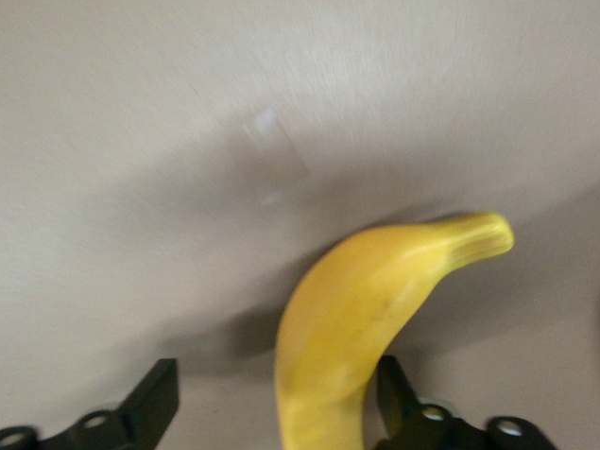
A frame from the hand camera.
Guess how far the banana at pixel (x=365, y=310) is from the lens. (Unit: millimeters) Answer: around 129 mm
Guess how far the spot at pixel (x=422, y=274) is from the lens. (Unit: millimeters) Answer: around 131 mm
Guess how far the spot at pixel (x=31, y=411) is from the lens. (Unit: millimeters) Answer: around 174 mm
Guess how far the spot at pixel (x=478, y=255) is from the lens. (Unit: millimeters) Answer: around 135 mm
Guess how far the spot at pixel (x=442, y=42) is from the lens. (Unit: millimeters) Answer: around 138 mm
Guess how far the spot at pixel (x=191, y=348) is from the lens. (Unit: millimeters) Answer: around 166 mm
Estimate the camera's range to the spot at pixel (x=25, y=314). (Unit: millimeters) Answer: around 163 mm
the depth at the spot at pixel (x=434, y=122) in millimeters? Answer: around 144 mm
